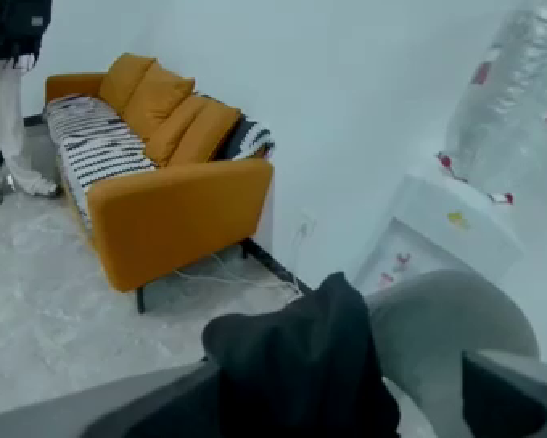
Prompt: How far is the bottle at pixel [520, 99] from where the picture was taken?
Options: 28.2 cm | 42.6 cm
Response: 28.2 cm

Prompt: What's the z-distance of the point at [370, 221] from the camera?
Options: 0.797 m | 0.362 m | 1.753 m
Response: 0.797 m

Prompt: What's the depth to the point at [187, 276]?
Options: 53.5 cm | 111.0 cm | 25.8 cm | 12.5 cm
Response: 111.0 cm

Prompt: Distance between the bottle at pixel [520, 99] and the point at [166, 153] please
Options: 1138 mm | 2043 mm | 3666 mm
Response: 1138 mm

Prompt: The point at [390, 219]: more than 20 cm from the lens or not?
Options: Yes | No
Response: Yes

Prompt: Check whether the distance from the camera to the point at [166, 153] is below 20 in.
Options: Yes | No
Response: No

